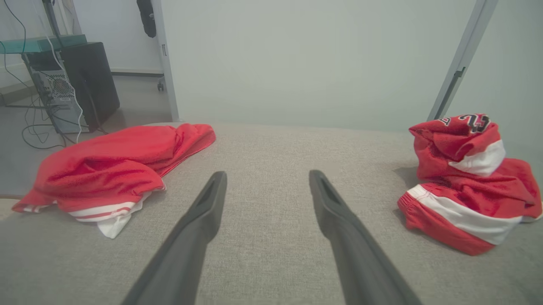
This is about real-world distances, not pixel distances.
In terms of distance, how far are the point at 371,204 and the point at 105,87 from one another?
1731mm

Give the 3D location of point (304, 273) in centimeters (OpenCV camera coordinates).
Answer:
(3.2, 11.8, 19.4)

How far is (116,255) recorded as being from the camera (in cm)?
20.0

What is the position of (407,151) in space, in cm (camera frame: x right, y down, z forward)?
(26.1, 0.9, 39.5)

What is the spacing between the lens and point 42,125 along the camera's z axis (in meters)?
1.262

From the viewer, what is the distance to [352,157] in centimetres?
36.2

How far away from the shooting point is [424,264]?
20.2 centimetres

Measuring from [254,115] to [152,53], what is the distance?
220.0 cm

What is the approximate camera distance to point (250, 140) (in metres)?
0.405

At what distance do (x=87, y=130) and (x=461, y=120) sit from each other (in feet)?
5.281

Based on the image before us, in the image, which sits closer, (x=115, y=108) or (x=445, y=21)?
(x=445, y=21)

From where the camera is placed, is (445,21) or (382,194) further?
(445,21)

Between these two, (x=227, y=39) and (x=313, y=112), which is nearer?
(x=227, y=39)

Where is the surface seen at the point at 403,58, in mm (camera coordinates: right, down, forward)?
(438, -292, 675)

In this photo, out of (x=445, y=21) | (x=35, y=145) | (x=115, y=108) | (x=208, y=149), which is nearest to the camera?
(x=208, y=149)

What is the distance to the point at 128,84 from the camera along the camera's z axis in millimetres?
2236

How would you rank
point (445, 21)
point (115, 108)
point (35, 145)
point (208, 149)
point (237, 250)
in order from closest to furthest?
point (237, 250)
point (208, 149)
point (445, 21)
point (35, 145)
point (115, 108)

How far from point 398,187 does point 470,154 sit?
98mm

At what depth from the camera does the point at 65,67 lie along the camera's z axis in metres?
0.991

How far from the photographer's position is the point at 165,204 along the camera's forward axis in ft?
0.831

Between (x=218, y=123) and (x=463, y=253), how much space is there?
457mm

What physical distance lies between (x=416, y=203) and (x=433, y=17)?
2.273 ft

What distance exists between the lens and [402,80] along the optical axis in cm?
71.0
